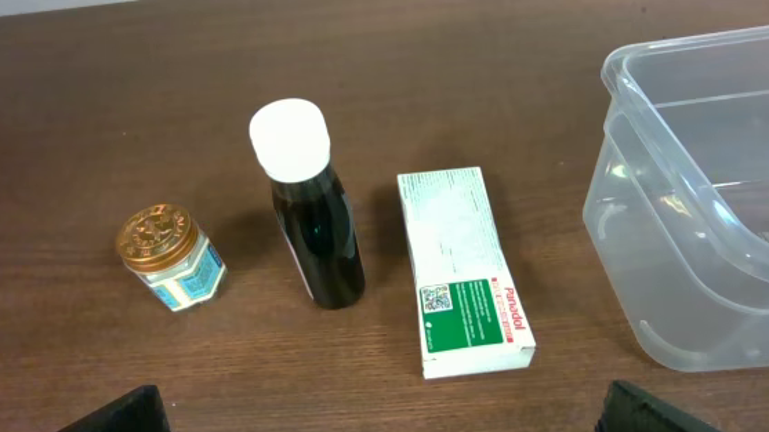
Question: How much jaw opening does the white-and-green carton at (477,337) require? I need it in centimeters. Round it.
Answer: Approx. 5 cm.

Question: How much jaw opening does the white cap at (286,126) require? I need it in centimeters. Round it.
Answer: Approx. 3 cm.

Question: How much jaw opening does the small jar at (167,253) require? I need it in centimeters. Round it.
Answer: Approx. 4 cm.

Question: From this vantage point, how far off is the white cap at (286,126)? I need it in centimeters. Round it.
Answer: Approx. 18 cm.

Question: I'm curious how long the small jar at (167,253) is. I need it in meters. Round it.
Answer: Approx. 0.06 m.

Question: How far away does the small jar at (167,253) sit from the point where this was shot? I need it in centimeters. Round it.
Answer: Approx. 22 cm.

